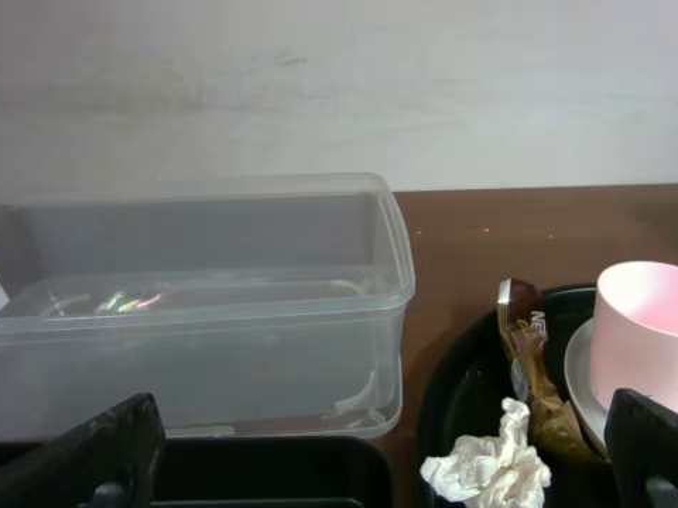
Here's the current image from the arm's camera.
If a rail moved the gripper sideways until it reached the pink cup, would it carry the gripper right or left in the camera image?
Right.
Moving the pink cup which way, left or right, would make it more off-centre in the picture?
Right.
